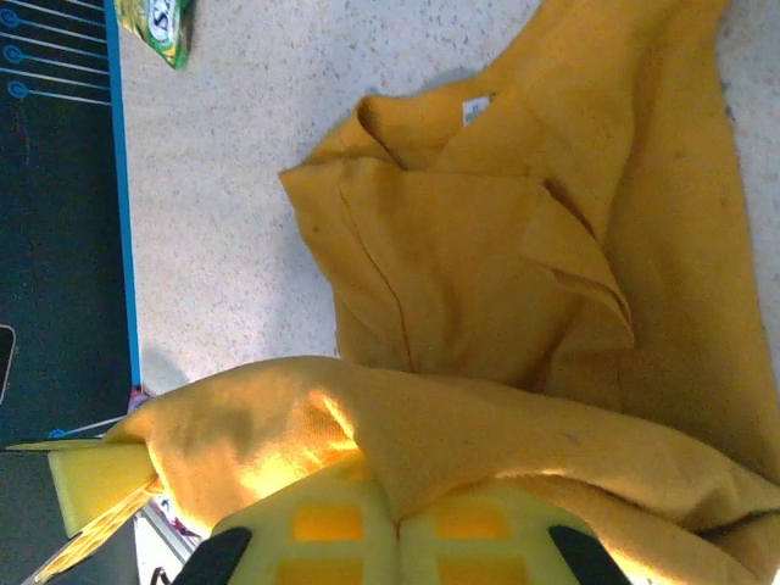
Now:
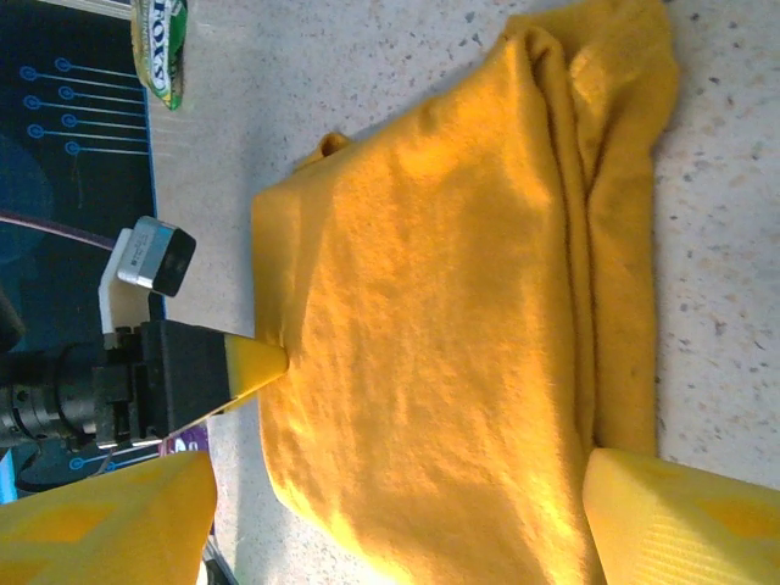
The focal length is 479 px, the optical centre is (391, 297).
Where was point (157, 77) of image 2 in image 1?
[158, 26]
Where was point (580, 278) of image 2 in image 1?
out of view
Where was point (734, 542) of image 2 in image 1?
on the gripper
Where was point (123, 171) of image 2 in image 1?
[82, 123]
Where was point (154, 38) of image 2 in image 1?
out of view
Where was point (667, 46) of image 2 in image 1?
out of view
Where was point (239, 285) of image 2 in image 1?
[276, 289]
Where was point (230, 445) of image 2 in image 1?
hidden
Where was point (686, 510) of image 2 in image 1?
on the gripper
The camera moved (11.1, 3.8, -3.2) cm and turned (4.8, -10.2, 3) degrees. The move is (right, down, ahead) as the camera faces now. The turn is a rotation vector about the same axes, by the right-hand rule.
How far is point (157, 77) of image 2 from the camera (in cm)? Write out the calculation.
In image 1: (158, 26)
Lens distortion: small
Corrected for the turn = (158, 26) rotated by (-4.8, 10.2, -3) degrees = (252, 101)
Parallax in x = 252 - 157 = 95 px
Pixels from centre = 252 - 391 = -139 px
Depth = (focal length * move right - pixels from centre * move ahead) / parallax = (479 * 11.1 - (-139) * (-3.2)) / 95 = (5316.9 - 444.8) / 95 = 4872.1 / 95 = 51.3 cm
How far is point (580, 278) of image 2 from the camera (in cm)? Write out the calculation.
In image 1: out of view, so can't triangulate
Depth ~ 13.7 cm
